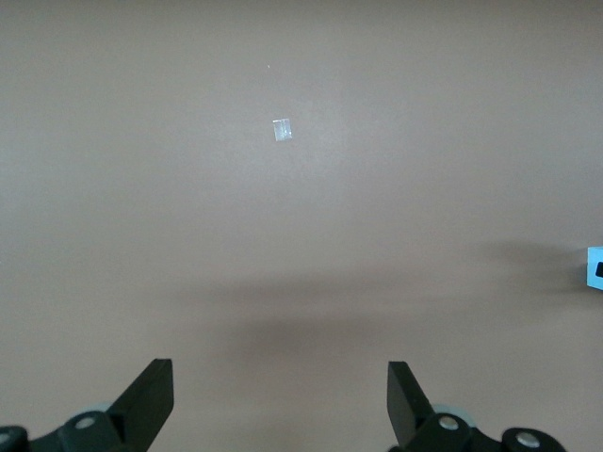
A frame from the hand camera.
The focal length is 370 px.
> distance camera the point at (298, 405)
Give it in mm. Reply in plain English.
I'd say 582 millimeters.
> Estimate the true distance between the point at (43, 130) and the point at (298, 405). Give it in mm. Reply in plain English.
About 568 millimeters, straight-line.
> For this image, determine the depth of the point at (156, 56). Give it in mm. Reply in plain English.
Looks like 518 millimeters.
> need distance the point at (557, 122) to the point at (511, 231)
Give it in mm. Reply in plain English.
Around 172 millimeters.
